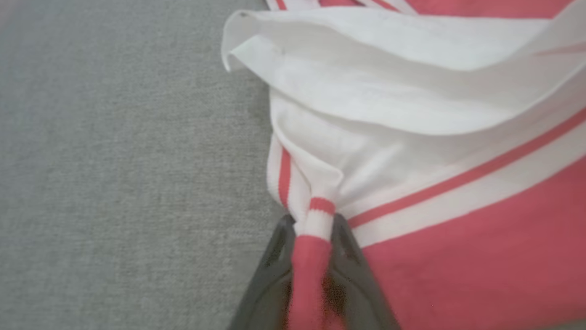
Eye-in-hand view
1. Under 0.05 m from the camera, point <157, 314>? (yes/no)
no
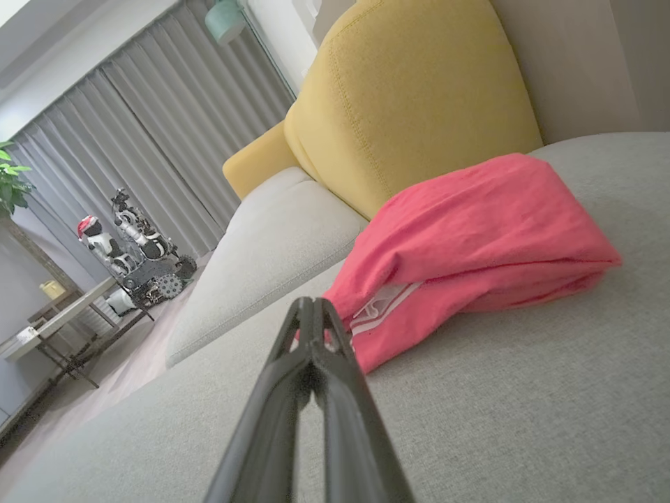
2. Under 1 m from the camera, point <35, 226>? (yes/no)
no
